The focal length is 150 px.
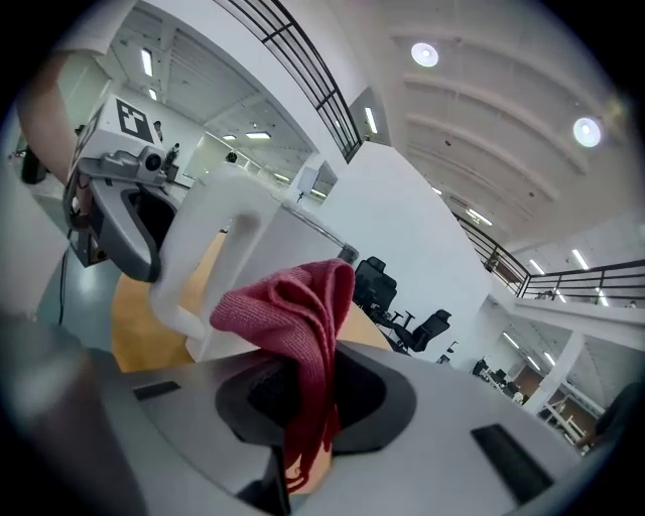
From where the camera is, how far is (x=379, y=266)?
2.456 metres

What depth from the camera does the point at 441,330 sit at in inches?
75.92

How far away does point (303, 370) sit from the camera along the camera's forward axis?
0.094 m

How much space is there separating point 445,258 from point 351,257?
6.069 feet

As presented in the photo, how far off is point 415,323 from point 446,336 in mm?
705

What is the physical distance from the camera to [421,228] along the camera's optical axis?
2610mm

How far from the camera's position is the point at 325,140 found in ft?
8.330

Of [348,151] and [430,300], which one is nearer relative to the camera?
[430,300]

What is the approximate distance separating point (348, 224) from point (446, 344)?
3.194 m

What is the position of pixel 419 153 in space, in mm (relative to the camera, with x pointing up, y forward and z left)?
(4629, 4774, -4149)

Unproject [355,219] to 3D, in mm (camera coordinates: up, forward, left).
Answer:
(1022, 3209, -793)

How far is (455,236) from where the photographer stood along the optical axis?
2326mm

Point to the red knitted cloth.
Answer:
(288,303)

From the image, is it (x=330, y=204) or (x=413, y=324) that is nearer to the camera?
(x=413, y=324)

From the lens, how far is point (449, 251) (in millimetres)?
2360

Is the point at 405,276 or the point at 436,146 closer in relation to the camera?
the point at 405,276

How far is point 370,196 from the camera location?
309.4 cm

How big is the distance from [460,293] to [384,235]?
6.124 ft
